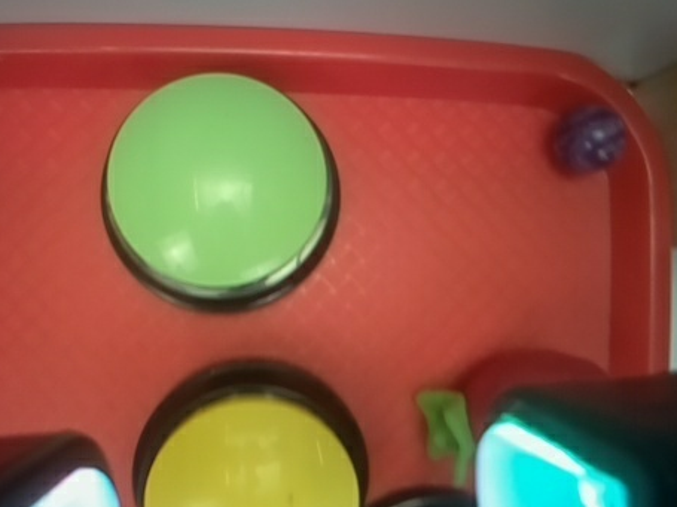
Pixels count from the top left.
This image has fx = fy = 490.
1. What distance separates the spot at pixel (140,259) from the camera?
The camera is 6.0 in from the spot at pixel (140,259).
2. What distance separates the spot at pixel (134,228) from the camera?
The camera is 5.9 in from the spot at pixel (134,228).
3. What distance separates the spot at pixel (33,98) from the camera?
The camera is 7.0 in from the spot at pixel (33,98).
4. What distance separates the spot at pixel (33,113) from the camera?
The camera is 7.0 in from the spot at pixel (33,113).
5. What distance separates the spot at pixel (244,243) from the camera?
The camera is 6.0 in from the spot at pixel (244,243).
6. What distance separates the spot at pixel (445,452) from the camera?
The camera is 7.4 in from the spot at pixel (445,452).
